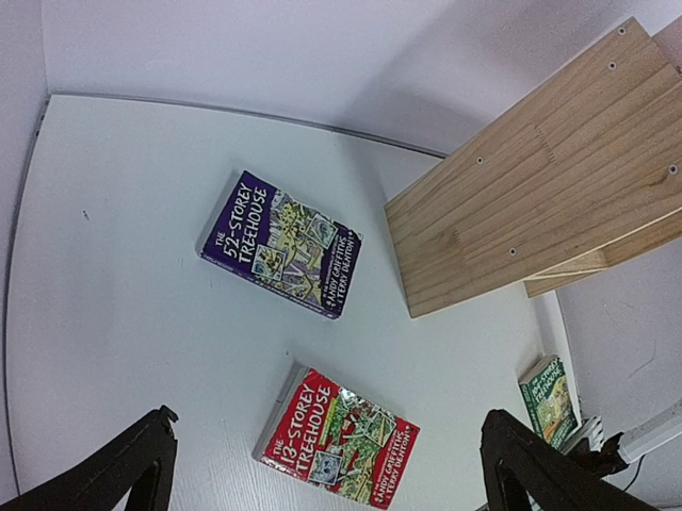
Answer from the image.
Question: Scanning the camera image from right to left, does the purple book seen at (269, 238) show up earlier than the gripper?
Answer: no

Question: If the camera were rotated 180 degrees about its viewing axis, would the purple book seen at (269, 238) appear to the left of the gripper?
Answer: no

